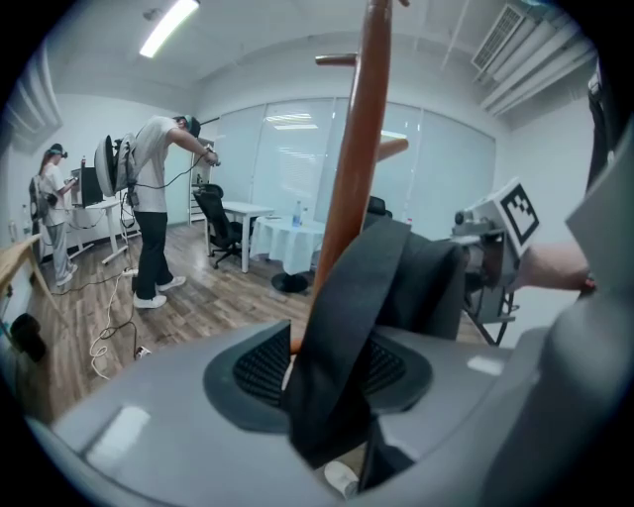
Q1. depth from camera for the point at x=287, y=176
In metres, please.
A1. It's roughly 1.962 m from the lens.

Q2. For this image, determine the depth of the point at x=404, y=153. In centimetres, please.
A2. Depth: 148.6 cm.

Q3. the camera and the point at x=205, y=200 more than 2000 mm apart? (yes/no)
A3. No.

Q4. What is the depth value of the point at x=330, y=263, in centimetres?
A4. It's roughly 13.4 cm from the lens.

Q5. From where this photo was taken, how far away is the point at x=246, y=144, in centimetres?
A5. The point at x=246, y=144 sits about 201.7 cm away.

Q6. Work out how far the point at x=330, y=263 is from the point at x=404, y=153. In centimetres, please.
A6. The distance is about 206.4 cm.

